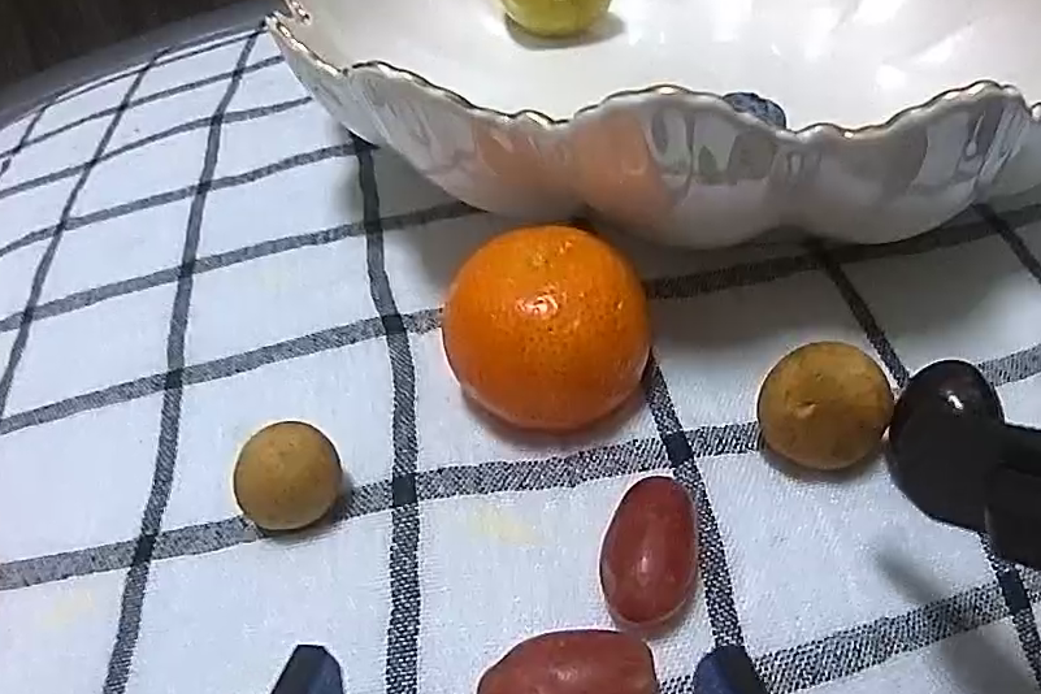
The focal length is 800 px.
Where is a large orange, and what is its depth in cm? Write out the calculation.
Location: (547, 330)
Endpoints: (535, 224), (557, 436)
Span in pixels = sqrt((557 - 535)^2 + (436 - 224)^2) = 213 px
Real span: about 4.5 cm
Depth = focal length * real span / span in pixels = 800 * 4.5 / 213 = 16.9 cm
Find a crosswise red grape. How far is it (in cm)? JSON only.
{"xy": [568, 692], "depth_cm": 12.3}
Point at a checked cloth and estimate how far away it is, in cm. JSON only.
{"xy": [138, 304], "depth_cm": 22.4}
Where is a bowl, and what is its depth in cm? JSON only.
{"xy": [395, 73], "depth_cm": 15.0}
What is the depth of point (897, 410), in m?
0.15
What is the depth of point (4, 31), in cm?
51.7
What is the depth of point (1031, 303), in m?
0.18
